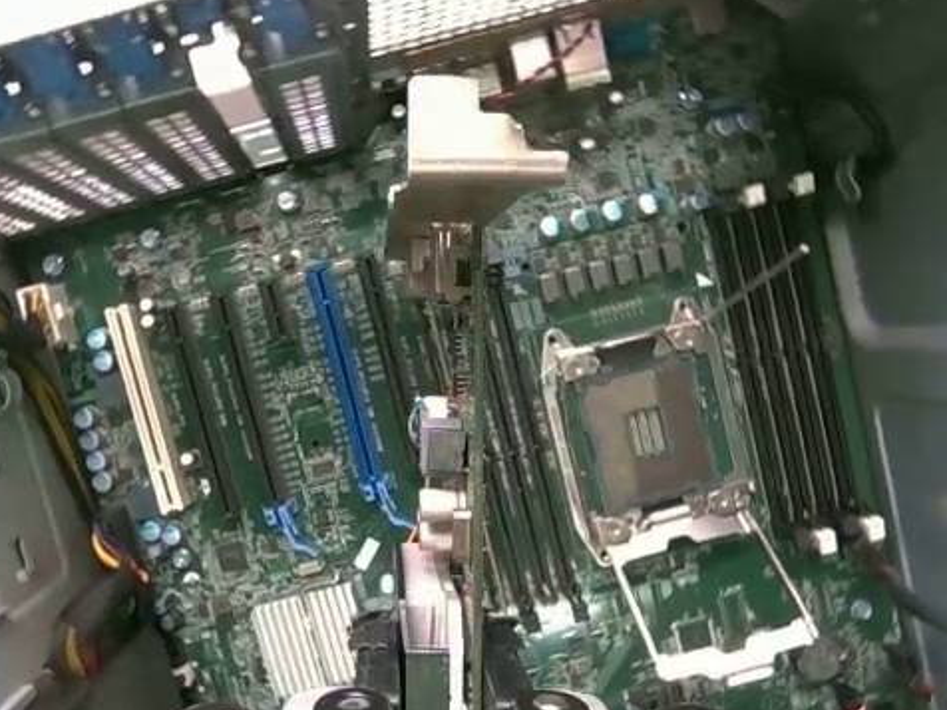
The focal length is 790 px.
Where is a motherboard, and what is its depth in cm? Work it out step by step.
Pixel: (251, 360)
Edges: (138, 541), (842, 339)
Size in pixels = √((842 − 138)² + (541 − 339)²) = 732 px
Physical size ≈ 30.6 cm
Depth = focal length × physical size ÷ size in pixels = 790 × 30.6 ÷ 732 = 33.0 cm
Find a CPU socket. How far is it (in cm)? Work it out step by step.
Pixel: (643, 424)
Edges: (614, 340), (731, 683)
Size in pixels = √((731 − 614)² + (683 − 340)²) = 362 px
Physical size ≈ 13.8 cm
Depth = focal length × physical size ÷ size in pixels = 790 × 13.8 ÷ 362 = 30.1 cm
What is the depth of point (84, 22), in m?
0.172
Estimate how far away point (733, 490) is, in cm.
32.8
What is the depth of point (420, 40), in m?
0.277
